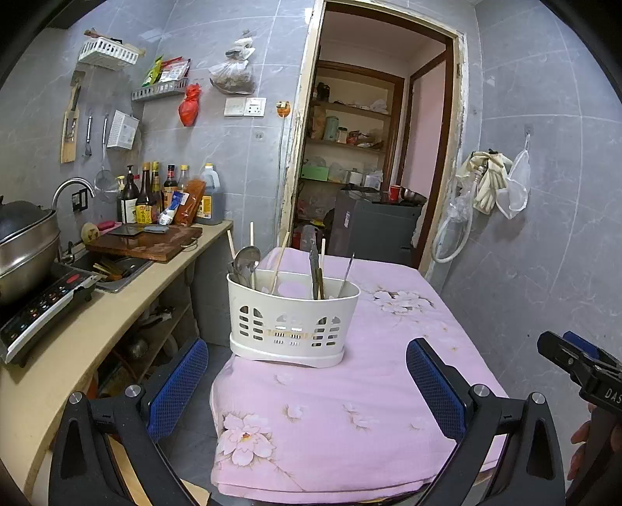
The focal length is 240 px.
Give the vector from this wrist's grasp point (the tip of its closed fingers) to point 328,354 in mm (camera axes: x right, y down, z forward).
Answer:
(33, 92, 221)

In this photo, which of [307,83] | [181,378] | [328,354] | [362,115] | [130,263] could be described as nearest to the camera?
[181,378]

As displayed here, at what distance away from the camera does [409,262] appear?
1489 millimetres

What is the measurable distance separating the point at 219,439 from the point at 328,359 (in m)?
0.201

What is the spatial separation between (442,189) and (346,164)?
1367 millimetres

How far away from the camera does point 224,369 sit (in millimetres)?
328

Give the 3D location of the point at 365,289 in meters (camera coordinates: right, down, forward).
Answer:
(0.153, 0.048, 0.615)

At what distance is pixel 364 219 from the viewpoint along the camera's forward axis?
4.441ft

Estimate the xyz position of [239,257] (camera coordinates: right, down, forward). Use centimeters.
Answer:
(-9.2, -1.9, 31.7)

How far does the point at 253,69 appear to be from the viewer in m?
0.707

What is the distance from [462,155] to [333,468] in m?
1.200

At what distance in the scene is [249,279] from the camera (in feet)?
1.122

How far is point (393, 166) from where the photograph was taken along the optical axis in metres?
1.943

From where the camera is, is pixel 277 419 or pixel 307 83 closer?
pixel 277 419

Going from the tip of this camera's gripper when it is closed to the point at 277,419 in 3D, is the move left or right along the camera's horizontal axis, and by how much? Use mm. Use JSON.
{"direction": "left", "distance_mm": 36}

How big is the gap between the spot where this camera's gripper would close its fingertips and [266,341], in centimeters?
22.1

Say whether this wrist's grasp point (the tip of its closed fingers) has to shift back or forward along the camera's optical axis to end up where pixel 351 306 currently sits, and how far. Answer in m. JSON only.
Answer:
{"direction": "forward", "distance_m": 0.193}

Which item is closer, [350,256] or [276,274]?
[276,274]

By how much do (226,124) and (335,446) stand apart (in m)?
1.069

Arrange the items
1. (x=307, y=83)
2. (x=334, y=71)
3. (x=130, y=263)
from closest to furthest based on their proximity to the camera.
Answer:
(x=130, y=263) < (x=307, y=83) < (x=334, y=71)

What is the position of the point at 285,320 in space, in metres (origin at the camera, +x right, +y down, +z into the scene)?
(-0.029, 0.066, 0.315)

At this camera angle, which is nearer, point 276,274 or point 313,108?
point 276,274

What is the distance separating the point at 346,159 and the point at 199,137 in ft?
5.261

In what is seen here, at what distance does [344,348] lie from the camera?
15.93 inches

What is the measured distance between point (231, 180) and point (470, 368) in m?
1.026

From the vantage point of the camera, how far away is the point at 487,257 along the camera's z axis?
0.775 metres

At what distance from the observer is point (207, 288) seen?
113.0 centimetres
